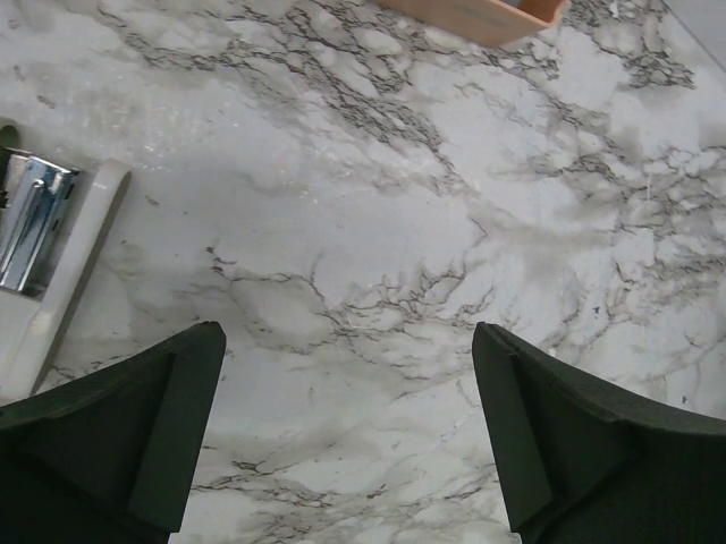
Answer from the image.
[request] what depth is point [312, 526] at
Answer in a sentence.
[reply] The camera is 271 mm from point [312, 526].
[request] Which of point [61, 37] and point [470, 500] is the camera farther from? Answer in a sentence.
[reply] Point [470, 500] is deeper.
[request] Give the depth of point [35, 66] relative to the camera. Tell me briefly.
[reply] 174 mm.
[request] Now find how far point [312, 526] is from point [418, 125]. Answer in a sentence.
[reply] That's roughly 245 mm.
[request] distance camera point [289, 253]
Answer in a sentence.
[reply] That's 229 mm.
